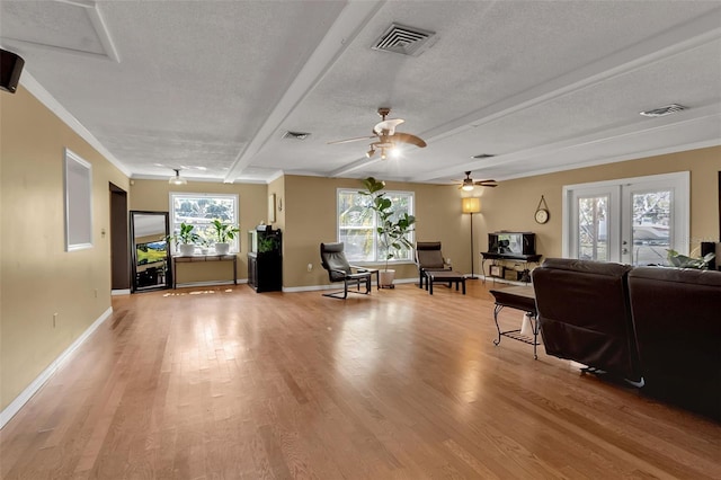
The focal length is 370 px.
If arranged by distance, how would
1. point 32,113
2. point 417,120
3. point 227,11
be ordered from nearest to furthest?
point 227,11 → point 32,113 → point 417,120

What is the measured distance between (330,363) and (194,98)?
269 centimetres

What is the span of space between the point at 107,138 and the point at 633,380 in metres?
5.98

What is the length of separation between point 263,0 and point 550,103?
2.76 meters

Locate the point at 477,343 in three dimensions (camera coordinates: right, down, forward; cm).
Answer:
(125, 110, 398)

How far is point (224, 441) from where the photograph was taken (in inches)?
85.2

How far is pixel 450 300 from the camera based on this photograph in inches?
253

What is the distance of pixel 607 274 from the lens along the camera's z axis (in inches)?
103

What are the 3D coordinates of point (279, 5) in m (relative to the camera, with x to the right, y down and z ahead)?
(-0.43, -1.26, 1.99)

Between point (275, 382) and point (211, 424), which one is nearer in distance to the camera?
point (211, 424)

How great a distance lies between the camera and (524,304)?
369cm

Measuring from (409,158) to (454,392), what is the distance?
410 cm

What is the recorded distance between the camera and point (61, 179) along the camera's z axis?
353cm

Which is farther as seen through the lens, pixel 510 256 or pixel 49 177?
pixel 510 256

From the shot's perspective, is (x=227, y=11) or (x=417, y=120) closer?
(x=227, y=11)

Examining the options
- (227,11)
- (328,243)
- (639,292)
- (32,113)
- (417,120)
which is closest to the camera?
(227,11)

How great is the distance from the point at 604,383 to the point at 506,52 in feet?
8.58

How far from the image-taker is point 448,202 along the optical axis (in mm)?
9070

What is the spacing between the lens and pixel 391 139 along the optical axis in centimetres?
359

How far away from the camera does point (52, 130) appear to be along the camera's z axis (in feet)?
11.0

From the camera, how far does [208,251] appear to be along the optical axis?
327 inches

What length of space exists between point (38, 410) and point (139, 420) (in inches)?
31.8

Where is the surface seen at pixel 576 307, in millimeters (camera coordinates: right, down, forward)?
(1662, 516, 2865)
